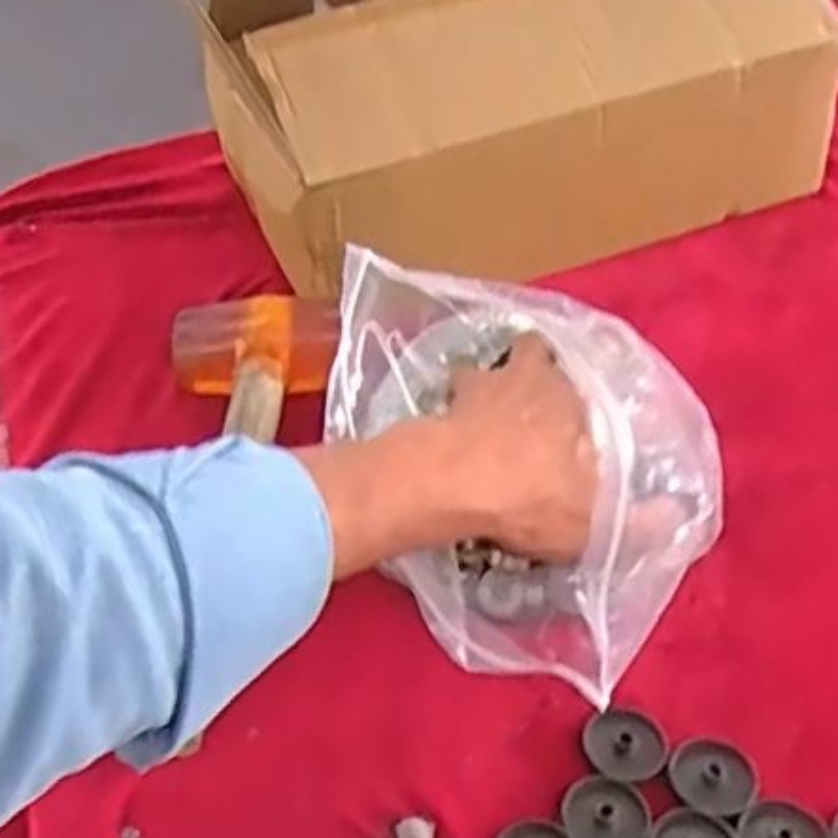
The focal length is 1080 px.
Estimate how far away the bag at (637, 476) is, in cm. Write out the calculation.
Opposite edges: (347, 247), (603, 708)
Physical size ≈ 23.5 cm
Size in the image = √((603 - 347)² + (708 - 247)²) = 527 px
Depth = focal length × physical size / size in the image = 1080 × 23.5 / 527 = 48.2 cm
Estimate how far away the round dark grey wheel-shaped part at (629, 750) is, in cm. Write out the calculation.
Opposite edges: (581, 745), (667, 745)
Physical size ≈ 3.6 cm
Size in the image = 667 - 581 = 86 px
Depth = focal length × physical size / size in the image = 1080 × 3.6 / 86 = 45.2 cm
